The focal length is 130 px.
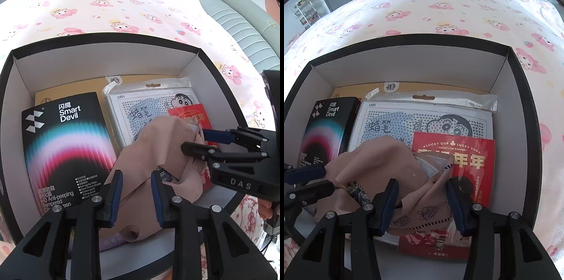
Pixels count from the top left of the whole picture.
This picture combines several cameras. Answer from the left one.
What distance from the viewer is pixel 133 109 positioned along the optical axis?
17.4 cm

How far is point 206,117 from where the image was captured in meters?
0.220

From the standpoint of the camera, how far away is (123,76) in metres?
0.205

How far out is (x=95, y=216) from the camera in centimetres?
6.4

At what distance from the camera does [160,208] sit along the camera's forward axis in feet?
0.243

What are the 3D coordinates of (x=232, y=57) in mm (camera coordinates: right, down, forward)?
(336, -298, 321)

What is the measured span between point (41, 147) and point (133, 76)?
17.9cm

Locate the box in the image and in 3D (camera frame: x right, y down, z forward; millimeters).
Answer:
[101, 62], at (-52, -109, 158)

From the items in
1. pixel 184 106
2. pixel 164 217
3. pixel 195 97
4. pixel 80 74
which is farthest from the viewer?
pixel 195 97

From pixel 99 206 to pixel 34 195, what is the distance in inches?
3.65

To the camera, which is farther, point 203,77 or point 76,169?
point 203,77

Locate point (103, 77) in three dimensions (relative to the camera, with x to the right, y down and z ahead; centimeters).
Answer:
(-5.8, -10.1, 19.0)

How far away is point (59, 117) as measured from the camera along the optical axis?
13.1 centimetres

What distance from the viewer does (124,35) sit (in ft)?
0.412

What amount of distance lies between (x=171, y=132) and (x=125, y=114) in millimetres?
62

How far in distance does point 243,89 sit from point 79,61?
41.7 centimetres

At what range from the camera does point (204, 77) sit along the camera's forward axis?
0.689 feet

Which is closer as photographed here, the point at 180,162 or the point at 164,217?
the point at 164,217
